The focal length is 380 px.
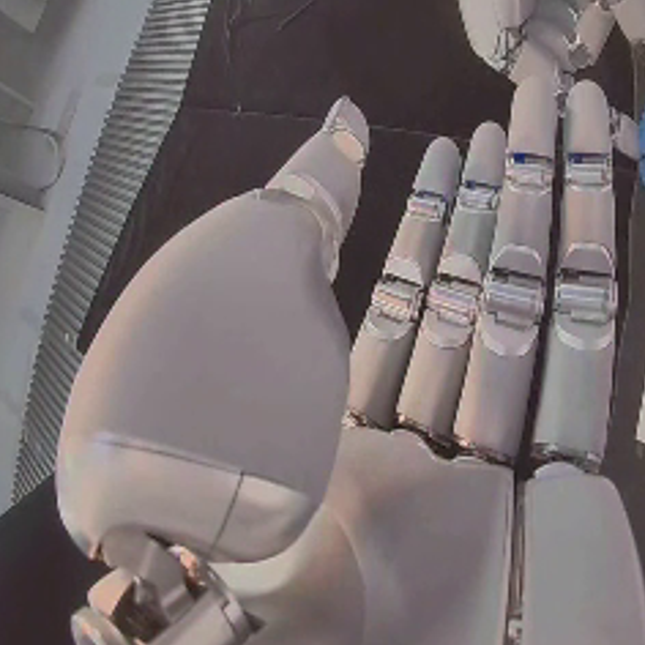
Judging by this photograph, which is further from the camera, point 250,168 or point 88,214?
point 88,214

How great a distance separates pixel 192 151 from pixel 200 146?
34 millimetres

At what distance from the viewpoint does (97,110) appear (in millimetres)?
1405

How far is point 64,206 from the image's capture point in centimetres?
144.2

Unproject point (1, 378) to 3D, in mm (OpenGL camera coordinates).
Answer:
(-1600, -326, -1473)

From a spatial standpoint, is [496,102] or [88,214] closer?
[496,102]

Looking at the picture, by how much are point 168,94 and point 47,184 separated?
2.926 ft

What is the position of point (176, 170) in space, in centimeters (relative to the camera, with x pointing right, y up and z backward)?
(-46.0, 36.4, -105.0)

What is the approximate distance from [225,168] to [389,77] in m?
0.49

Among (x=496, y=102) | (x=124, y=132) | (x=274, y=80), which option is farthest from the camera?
(x=124, y=132)

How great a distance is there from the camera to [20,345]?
1477mm

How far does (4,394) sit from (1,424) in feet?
0.43

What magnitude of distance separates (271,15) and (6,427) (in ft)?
6.43

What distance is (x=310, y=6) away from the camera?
87.7cm

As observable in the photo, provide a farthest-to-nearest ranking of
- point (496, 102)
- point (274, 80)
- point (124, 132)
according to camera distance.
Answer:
point (124, 132) > point (274, 80) > point (496, 102)

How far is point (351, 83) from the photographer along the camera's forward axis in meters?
0.81

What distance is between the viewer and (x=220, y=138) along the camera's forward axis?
98.0cm

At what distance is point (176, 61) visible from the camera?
1152 millimetres

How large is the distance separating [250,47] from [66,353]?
1196 millimetres

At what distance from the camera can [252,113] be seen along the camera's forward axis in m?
0.94

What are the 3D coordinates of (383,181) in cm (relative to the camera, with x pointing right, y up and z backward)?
(13.4, 24.1, -76.3)

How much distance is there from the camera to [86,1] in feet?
4.74

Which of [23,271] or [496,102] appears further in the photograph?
[23,271]
